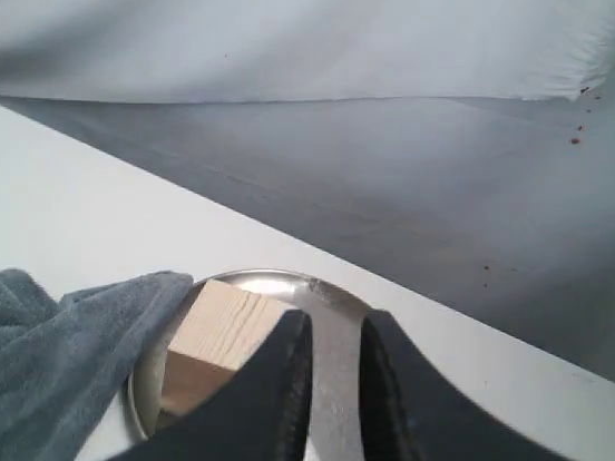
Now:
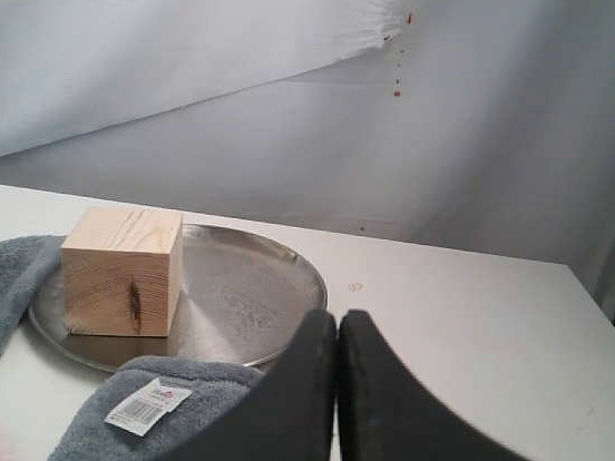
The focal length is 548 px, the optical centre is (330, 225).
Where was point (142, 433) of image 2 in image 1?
out of view
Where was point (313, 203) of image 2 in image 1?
[441, 229]
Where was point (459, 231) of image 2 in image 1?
[596, 303]
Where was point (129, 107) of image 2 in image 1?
[280, 87]
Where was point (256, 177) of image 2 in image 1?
[389, 188]
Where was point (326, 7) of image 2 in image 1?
[522, 32]
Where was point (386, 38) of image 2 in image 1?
[583, 90]
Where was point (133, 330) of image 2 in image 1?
hidden
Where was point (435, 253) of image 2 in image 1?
[562, 373]
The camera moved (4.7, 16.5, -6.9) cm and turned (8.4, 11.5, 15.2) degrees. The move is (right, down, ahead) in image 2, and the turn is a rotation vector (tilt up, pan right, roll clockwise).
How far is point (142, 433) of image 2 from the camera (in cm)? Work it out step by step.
In image 1: out of view, so can't triangulate
Estimated depth ≈ 30.8 cm
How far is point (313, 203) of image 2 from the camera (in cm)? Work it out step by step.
In image 1: (441, 229)
Lens distortion: small
Without the rotation = (441, 229) rotated by (-8.4, -11.5, -15.2) degrees = (339, 294)
Parallax in y = 294 - 203 = 91 px
Pixels from centre = 294 - 225 = 69 px
Depth = (focal length × move down - pixels from centre × move ahead) / parallax = (548 × 16.5 - 69 × (-6.9)) / 91 = (9042 - (-476.1)) / 91 = 9518.1 / 91 = 104.6 cm
